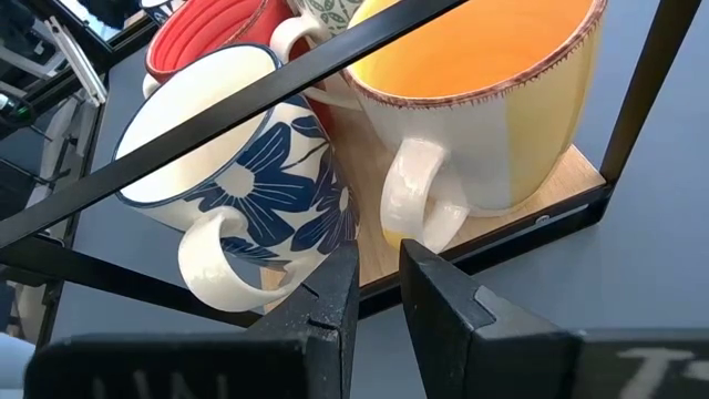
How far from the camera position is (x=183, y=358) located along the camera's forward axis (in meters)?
0.034

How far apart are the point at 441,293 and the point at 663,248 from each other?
20.3 centimetres

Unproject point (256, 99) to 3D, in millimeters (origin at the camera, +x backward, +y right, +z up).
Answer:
(-102, -28, 29)

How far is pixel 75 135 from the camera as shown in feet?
1.810

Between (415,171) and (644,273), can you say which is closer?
(415,171)

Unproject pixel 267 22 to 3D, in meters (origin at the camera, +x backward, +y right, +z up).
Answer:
(-0.192, -0.047, 0.095)

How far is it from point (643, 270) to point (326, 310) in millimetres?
218

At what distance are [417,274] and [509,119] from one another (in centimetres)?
8.0

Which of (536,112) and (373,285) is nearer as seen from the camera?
(536,112)

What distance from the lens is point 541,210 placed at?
20.6cm

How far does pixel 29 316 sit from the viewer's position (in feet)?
1.293

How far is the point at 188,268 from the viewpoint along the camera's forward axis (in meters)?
0.130

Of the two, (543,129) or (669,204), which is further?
(669,204)

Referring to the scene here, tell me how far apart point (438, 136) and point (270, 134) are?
0.066 metres

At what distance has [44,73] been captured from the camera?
0.594 metres

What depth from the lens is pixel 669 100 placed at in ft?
0.790

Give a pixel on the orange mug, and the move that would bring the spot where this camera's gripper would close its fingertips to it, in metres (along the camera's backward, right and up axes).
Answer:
(476, 100), offset (-0.018, 0.033, 0.054)

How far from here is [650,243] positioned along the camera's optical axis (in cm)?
20.5
